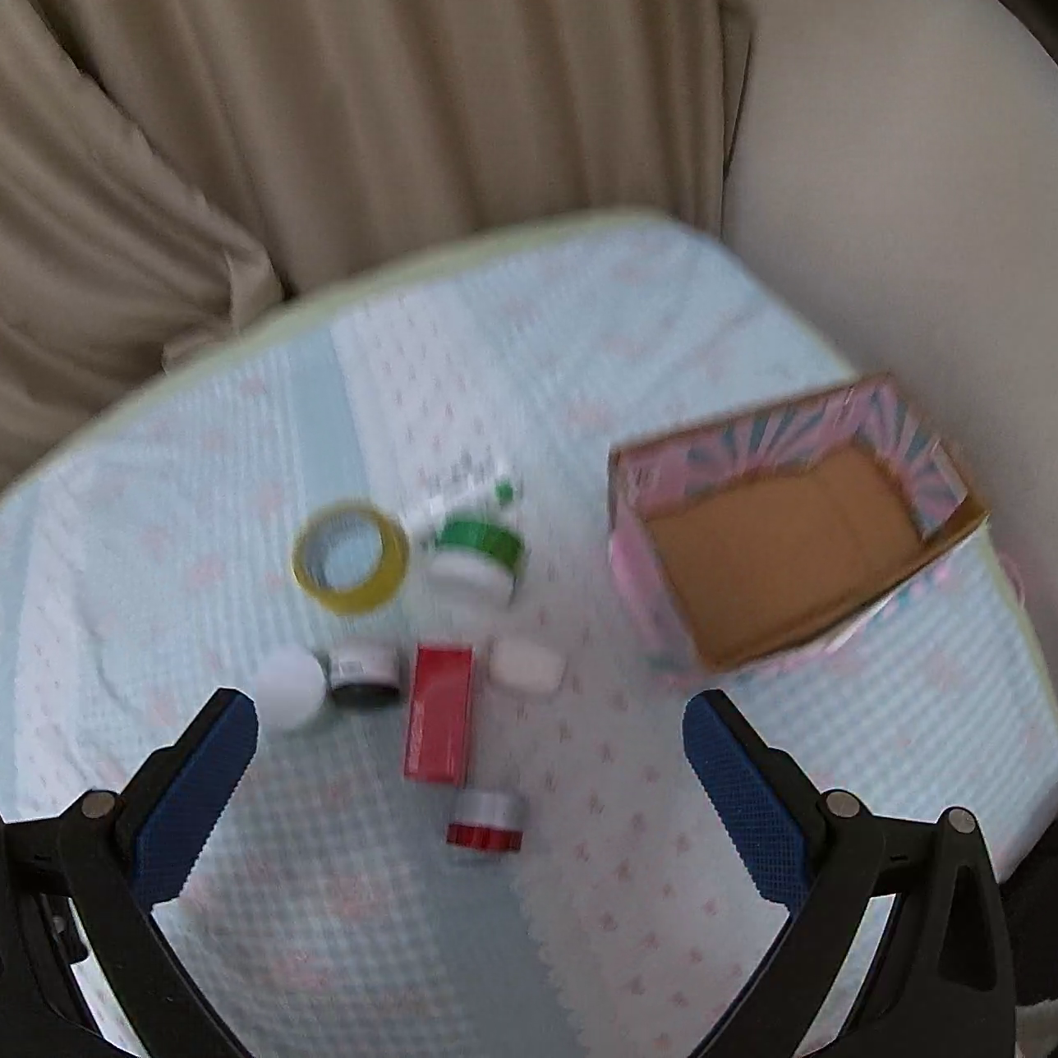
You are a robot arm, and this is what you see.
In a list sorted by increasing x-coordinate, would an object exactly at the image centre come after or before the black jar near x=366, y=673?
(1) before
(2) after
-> (2)
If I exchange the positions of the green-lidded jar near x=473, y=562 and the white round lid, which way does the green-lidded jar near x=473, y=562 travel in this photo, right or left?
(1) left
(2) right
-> (1)
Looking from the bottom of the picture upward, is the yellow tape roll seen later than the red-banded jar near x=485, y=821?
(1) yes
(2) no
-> (1)
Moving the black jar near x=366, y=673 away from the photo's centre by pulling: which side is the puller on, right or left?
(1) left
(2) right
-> (1)
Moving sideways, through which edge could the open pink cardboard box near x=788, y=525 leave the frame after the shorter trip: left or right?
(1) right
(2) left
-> (1)
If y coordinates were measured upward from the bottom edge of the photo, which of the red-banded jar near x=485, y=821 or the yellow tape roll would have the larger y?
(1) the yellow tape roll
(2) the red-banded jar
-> (1)
